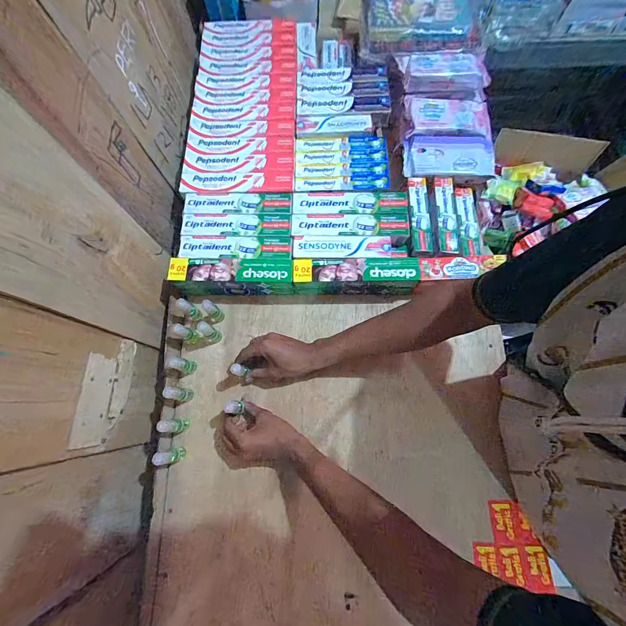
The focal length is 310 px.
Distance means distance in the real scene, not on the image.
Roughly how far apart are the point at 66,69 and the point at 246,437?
1.861ft

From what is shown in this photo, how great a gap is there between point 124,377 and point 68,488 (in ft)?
0.52

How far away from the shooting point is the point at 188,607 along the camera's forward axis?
476 millimetres

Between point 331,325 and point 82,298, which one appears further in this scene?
point 331,325

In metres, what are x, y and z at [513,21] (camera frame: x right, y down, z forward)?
(0.526, -0.763, 0.812)

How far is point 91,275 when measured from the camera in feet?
1.42

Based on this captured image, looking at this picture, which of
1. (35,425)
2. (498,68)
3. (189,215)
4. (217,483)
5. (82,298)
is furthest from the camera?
(498,68)

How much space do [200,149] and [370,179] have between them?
355mm

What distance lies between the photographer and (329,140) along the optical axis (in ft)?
2.19

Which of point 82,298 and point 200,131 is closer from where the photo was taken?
point 82,298

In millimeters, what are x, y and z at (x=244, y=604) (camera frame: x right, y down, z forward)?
(-105, 445, 474)

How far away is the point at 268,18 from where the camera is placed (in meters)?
0.77

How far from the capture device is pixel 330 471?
0.44 metres

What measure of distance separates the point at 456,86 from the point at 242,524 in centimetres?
95.8

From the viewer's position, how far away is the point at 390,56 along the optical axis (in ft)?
2.26

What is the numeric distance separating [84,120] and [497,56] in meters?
1.04

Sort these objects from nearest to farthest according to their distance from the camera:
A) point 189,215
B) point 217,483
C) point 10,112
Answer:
point 10,112
point 217,483
point 189,215

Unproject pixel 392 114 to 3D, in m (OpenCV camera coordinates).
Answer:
(0.173, -0.430, 0.672)

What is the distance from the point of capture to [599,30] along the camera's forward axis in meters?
0.85

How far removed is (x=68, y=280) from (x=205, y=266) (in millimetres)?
210

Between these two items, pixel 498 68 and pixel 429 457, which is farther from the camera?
pixel 498 68

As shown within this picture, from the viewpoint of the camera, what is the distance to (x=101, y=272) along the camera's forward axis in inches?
17.81

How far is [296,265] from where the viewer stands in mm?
563
